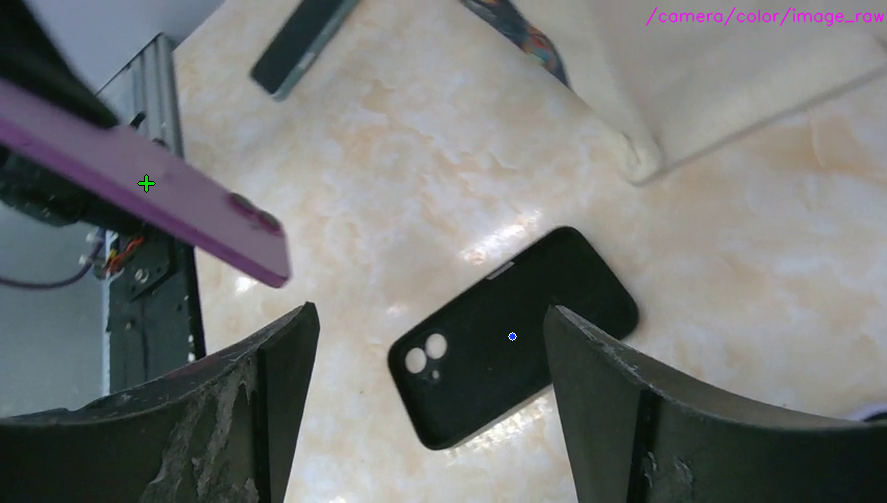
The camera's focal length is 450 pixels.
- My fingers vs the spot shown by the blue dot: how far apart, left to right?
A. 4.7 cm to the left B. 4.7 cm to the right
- B. 4.7 cm to the right
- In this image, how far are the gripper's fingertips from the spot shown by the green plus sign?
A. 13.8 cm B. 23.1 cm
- A. 13.8 cm
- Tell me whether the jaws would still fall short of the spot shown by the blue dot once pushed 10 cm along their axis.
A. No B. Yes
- A. No
